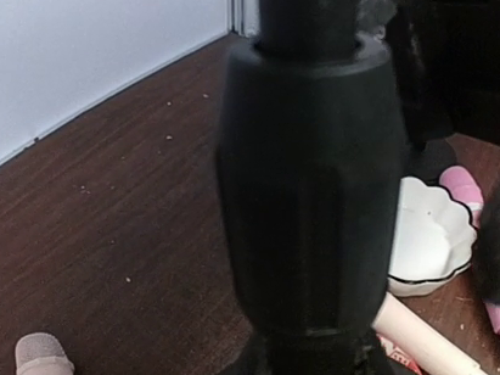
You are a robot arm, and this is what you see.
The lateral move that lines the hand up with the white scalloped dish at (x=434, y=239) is 0.130 m right.
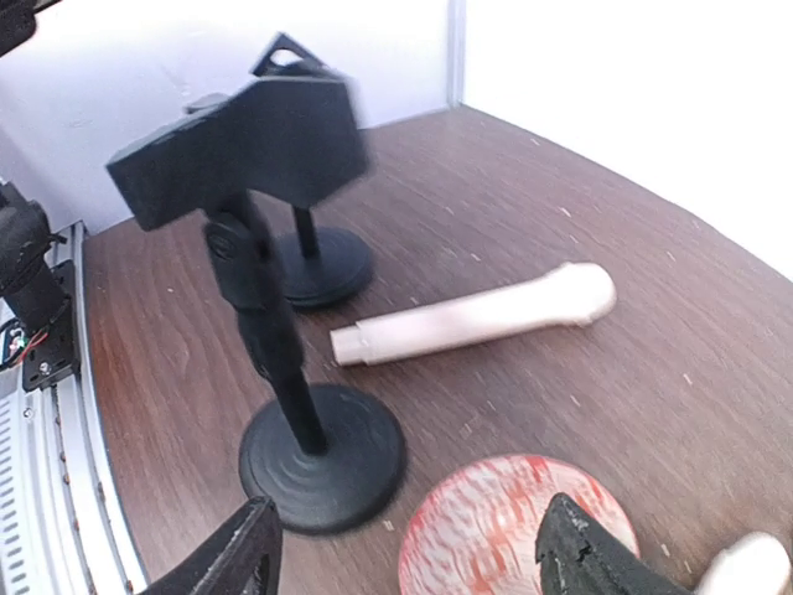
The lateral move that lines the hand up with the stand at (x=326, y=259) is 0.073 m left.
